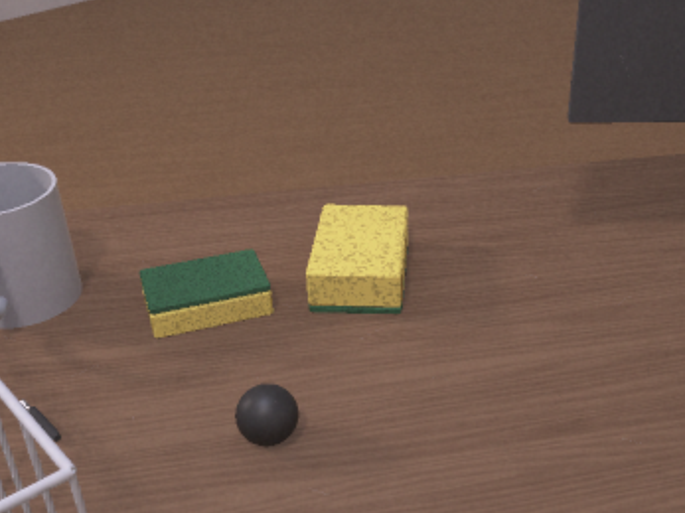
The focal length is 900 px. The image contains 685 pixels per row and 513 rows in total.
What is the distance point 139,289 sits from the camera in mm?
753

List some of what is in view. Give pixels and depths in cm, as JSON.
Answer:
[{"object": "mug", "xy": [6, 243], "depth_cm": 67.9}, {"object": "sponge", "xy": [206, 293], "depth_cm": 69.2}]

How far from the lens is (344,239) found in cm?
73.3

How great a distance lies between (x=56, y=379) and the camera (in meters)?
0.657

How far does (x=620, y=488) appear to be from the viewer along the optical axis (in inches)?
21.03

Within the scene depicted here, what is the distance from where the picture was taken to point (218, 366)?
66.1 centimetres

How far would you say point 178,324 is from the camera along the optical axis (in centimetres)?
69.0

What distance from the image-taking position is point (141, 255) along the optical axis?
0.798m

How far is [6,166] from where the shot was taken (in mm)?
738
